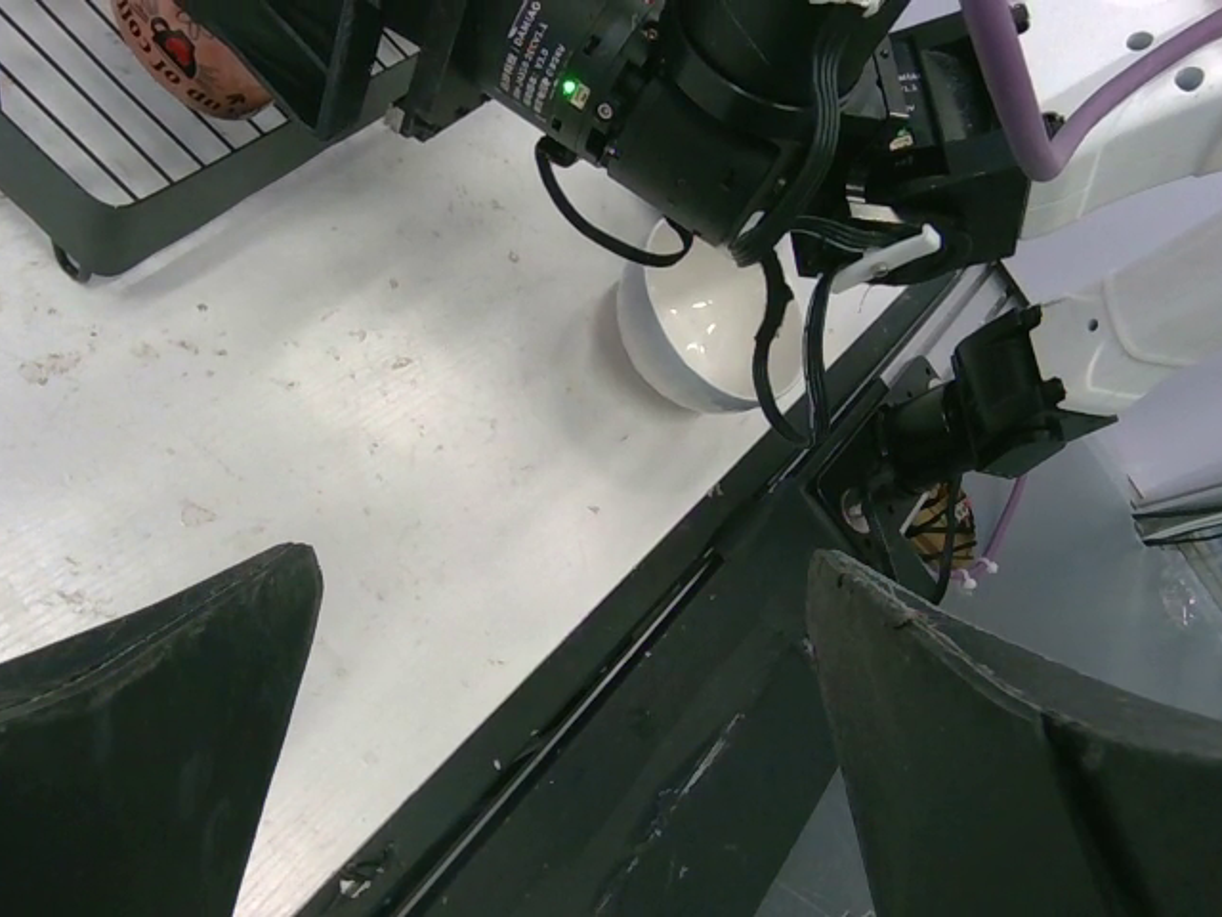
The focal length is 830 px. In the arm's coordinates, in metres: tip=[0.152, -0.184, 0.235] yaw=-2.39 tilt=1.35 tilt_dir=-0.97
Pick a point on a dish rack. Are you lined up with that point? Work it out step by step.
Dish rack: pixel (18, 75)
Spot straight below the gripper: (266, 705)
Error right in the picture: about -0.147 m
Error up in the picture: about 0.248 m
Picture right, in the arm's axes = (cos(yaw), sin(yaw)) = (cos(-2.39), sin(-2.39)) = (-0.731, -0.683)
Picture up, in the arm's axes = (-sin(yaw), cos(yaw)) = (0.683, -0.731)
Move = error right * picture right + error up * picture up = -0.147 * (-0.731, -0.683) + 0.248 * (0.683, -0.731) = (0.277, -0.081) m
Goal = tip + move = (0.152, -0.184) + (0.277, -0.081) = (0.429, -0.265) m
Length of the move = sqrt(0.277^2 + (-0.081)^2) = 0.289 m
Lined up (within 0.02 m)? 0.289 >= 0.02, so no
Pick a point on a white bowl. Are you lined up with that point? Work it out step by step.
White bowl: pixel (692, 304)
Spot straight below the gripper: (266, 705)
Error right in the picture: about 0.199 m
Error up in the picture: about 0.245 m
Picture right, in the arm's axes = (cos(yaw), sin(yaw)) = (cos(-2.39), sin(-2.39)) = (-0.731, -0.683)
Picture up, in the arm's axes = (-sin(yaw), cos(yaw)) = (0.683, -0.731)
Move = error right * picture right + error up * picture up = 0.199 * (-0.731, -0.683) + 0.245 * (0.683, -0.731) = (0.022, -0.315) m
Goal = tip + move = (0.152, -0.184) + (0.022, -0.315) = (0.174, -0.499) m
Length of the move = sqrt(0.022^2 + (-0.315)^2) = 0.316 m
Lined up (within 0.02 m)? 0.316 >= 0.02, so no
